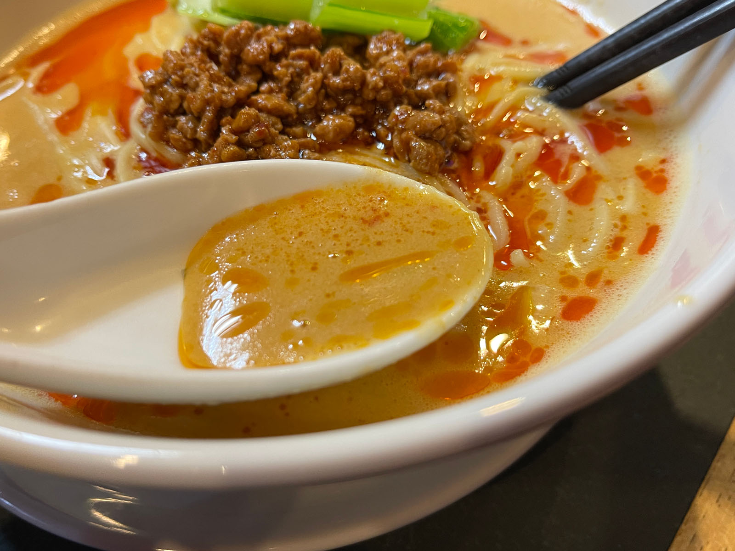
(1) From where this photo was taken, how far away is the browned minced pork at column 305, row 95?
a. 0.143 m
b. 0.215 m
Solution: a
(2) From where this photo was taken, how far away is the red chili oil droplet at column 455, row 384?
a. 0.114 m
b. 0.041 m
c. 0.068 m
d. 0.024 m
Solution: a
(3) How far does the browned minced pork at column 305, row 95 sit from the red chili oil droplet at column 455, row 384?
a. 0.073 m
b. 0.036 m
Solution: a
